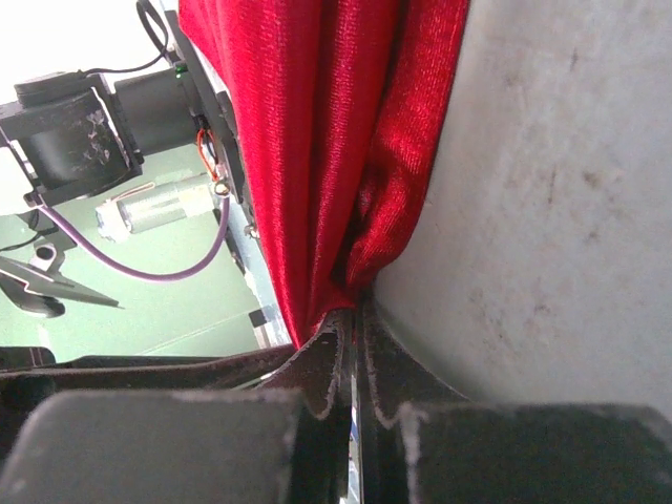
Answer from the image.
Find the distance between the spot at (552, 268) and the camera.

Close to 5.9 centimetres.

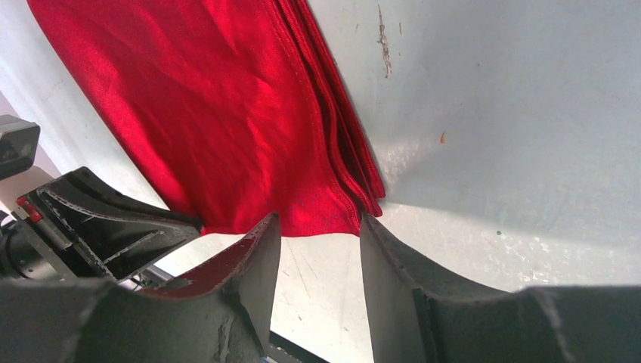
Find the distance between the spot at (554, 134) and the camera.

Close to 9.8 centimetres.

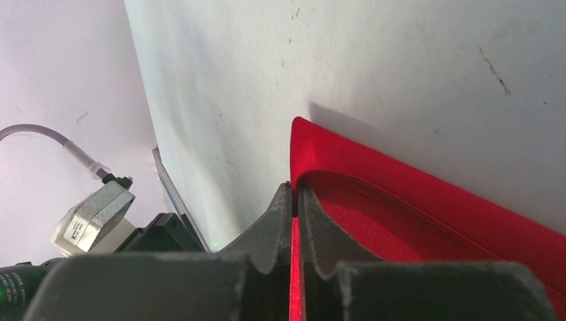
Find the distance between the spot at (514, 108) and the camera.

Close to 8.5 centimetres.

